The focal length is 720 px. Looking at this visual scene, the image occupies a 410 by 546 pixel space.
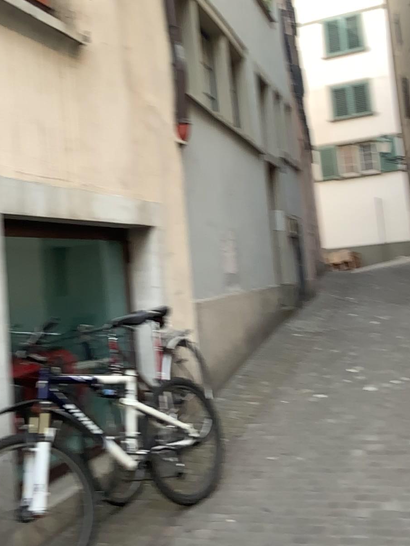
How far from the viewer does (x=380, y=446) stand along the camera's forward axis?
445 centimetres

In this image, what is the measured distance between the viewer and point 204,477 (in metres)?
4.02

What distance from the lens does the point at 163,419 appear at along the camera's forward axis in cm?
378

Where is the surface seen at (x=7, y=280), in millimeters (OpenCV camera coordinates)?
(-1290, 50, 4659)

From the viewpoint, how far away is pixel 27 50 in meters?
3.74

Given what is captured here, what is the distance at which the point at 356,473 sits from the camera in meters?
4.05

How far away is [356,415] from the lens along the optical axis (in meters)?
5.12

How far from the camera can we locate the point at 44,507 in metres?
3.50

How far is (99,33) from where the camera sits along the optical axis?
14.6 feet

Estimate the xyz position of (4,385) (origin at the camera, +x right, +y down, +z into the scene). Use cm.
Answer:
(-110, 62, 396)

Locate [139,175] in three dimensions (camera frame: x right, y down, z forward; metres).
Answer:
(-0.45, -0.67, 4.88)

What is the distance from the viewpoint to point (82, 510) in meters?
3.46
